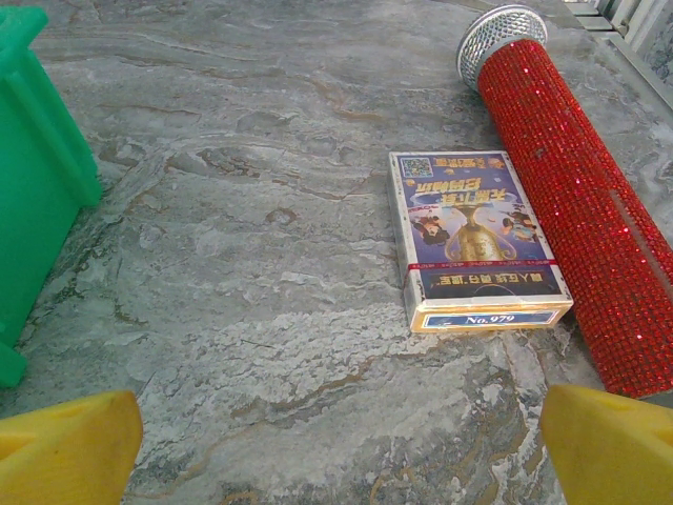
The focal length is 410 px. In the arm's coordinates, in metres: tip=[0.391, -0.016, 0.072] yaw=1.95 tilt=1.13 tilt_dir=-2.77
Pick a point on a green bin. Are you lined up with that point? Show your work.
Green bin: pixel (47, 165)
Where the gripper would land if lowered straight down: (341, 465)
Gap right in the image ≈ -0.121 m
Gap up in the image ≈ 0.106 m
Image right, in the arm's axes = (cos(yaw), sin(yaw)) = (cos(1.95), sin(1.95)) = (-0.370, 0.929)
Image up, in the arm's axes = (-sin(yaw), cos(yaw)) = (-0.929, -0.370)
Move = gap right * image right + gap up * image up = -0.121 * (-0.370, 0.929) + 0.106 * (-0.929, -0.370) = (-0.054, -0.152) m
New position = tip + move = (0.391, -0.016) + (-0.054, -0.152) = (0.337, -0.168) m
Length of the move = sqrt((-0.054)^2 + (-0.152)^2) = 0.161 m
Lined up (within 0.02 m)? 0.161 >= 0.02, so no
